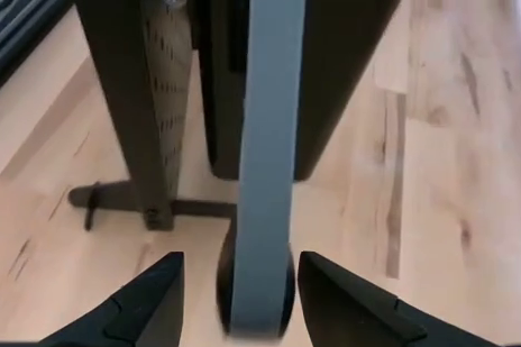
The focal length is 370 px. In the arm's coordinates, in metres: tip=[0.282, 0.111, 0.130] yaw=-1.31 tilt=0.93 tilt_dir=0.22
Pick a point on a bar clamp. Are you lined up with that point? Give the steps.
Bar clamp: at (264, 169)
Spot straight below the gripper: (250, 269)
Offset right in the picture ≈ -0.002 m
Offset up in the picture ≈ 0.004 m
Picture right, in the arm's axes = (cos(yaw), sin(yaw)) = (cos(-1.31), sin(-1.31)) = (0.258, -0.966)
Picture up, in the arm's axes = (-sin(yaw), cos(yaw)) = (0.966, 0.258)
Move = offset right × picture right + offset up × picture up = -0.002 × (0.258, -0.966) + 0.004 × (0.966, 0.258) = (0.003, 0.003) m
New position = tip + move = (0.282, 0.111) + (0.003, 0.003) = (0.285, 0.114) m
Distance to move = √(0.003² + 0.003²) = 0.004 m
Lined up (within 0.02 m)? 0.004 < 0.02, so yes
